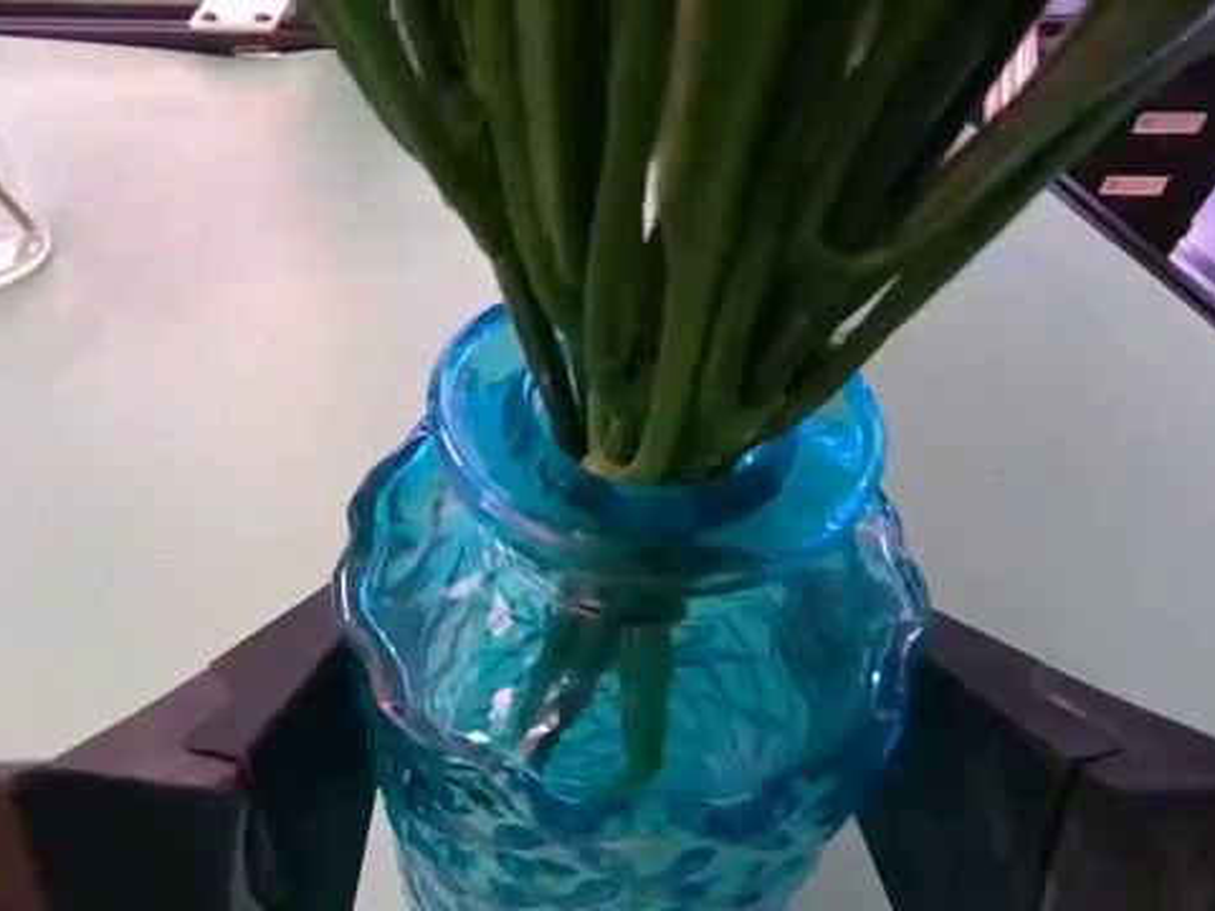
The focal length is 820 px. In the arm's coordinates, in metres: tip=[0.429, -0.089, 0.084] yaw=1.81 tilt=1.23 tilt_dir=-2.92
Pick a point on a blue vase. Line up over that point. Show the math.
Blue vase: at (510, 552)
Spot straight below the gripper: (558, 881)
Gap right in the image ≈ -0.013 m
Gap up in the image ≈ -0.024 m (measured parallel to the ground, though from here the point appears above the landing spot)
Image right, in the arm's axes = (cos(yaw), sin(yaw)) = (cos(1.81), sin(1.81)) = (-0.237, 0.972)
Image up, in the arm's axes = (-sin(yaw), cos(yaw)) = (-0.972, -0.237)
Move = gap right * image right + gap up * image up = -0.013 * (-0.237, 0.972) + (-0.024) * (-0.972, -0.237) = (0.026, -0.007) m
Target = tip + move = (0.429, -0.089) + (0.026, -0.007) = (0.455, -0.096) m
Length of the move = sqrt(0.026^2 + (-0.007)^2) = 0.027 m
Already lined up (within 0.02 m)? 0.027 >= 0.02, so no
